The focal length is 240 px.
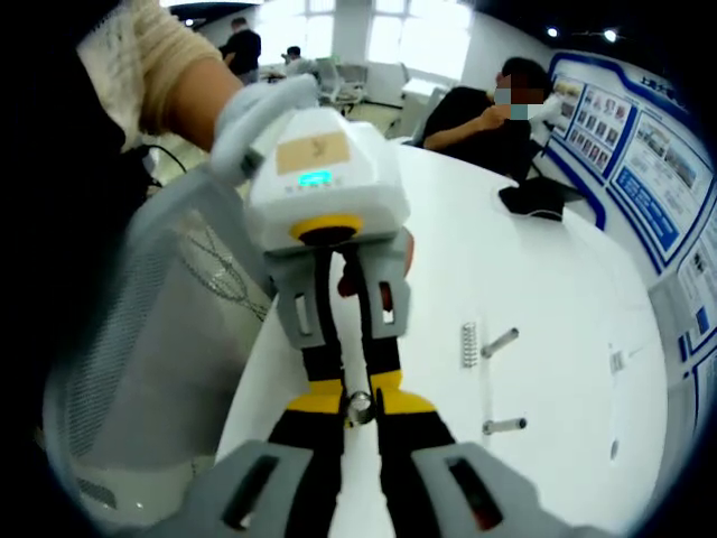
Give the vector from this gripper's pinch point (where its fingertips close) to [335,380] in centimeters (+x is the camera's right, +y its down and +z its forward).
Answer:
(-2.0, 0.0, 0.8)

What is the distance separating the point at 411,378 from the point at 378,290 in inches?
5.22

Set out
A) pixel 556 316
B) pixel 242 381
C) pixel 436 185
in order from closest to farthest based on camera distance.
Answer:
pixel 242 381 → pixel 556 316 → pixel 436 185

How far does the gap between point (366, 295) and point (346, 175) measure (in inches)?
3.13

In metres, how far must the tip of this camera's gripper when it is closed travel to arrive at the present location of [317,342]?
0.039

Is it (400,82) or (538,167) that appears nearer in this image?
(538,167)

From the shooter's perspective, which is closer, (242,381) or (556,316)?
(242,381)

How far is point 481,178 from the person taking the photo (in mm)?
499

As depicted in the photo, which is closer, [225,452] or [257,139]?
[257,139]

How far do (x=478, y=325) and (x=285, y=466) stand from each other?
10.69 inches

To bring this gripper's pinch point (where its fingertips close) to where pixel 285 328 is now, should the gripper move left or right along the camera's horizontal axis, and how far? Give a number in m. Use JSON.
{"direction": "left", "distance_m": 0.050}

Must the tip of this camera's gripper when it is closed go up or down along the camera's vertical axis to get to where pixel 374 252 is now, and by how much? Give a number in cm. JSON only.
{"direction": "up", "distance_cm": 7.6}

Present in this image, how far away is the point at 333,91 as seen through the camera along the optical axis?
1.840 meters

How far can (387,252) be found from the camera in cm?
13.4

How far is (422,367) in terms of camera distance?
0.227m

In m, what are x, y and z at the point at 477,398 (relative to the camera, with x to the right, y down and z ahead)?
(0.124, 0.129, 0.208)

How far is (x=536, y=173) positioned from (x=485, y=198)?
365.1 centimetres

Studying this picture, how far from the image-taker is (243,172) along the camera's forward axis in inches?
3.09

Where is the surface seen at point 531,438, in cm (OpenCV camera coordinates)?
(19.8, 18.9, 17.4)

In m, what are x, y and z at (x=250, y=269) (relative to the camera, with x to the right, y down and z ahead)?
(-0.130, -0.010, 0.253)

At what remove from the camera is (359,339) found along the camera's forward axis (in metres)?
0.240

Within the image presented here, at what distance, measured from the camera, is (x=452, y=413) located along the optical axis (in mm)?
198

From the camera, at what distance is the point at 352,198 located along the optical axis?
0.235 ft

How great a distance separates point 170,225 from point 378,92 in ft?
15.044

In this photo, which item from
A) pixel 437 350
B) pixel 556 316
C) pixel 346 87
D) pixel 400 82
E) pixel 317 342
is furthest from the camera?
pixel 400 82

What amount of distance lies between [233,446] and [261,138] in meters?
0.244

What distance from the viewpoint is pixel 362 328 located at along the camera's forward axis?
0.475ft
